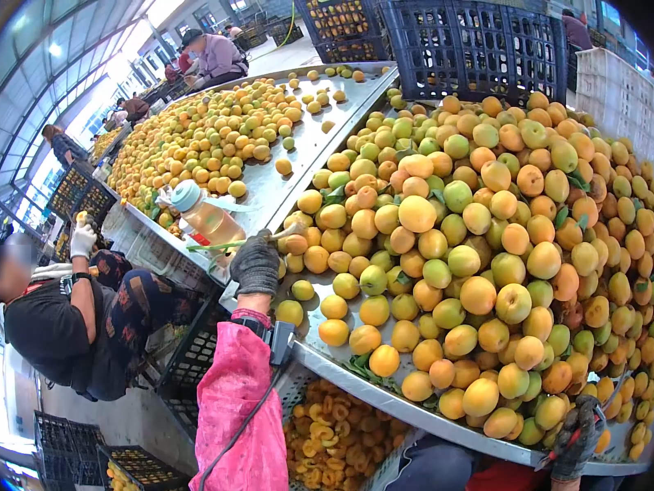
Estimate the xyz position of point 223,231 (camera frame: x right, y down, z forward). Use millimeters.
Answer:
(-248, -36, 569)

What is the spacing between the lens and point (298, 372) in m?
0.552

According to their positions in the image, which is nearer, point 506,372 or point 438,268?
point 506,372

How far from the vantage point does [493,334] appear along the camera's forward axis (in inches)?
10.09

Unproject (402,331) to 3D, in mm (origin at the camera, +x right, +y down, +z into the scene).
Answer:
(114, 128, 351)

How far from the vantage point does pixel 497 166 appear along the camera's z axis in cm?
30.7

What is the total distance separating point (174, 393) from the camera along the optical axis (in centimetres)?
60.1

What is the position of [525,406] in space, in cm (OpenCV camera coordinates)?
(32.7, 25.3, 24.9)

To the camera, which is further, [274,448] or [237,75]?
[237,75]

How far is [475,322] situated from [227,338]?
343 millimetres

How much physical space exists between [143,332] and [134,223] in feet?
3.331

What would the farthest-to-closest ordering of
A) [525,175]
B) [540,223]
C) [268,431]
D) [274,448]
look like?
[525,175], [540,223], [268,431], [274,448]

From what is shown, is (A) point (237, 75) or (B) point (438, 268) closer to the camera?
(B) point (438, 268)

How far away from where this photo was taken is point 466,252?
1.004ft

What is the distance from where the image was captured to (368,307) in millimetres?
382

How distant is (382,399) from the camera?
0.297 m

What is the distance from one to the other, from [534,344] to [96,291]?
1.117m

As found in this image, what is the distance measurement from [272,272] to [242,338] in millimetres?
129

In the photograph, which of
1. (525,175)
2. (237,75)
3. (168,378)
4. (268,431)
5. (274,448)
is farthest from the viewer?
(237,75)

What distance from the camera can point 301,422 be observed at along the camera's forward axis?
1.947 ft

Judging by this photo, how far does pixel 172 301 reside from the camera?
674mm

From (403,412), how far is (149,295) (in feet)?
2.389

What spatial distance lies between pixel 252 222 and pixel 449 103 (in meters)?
0.571
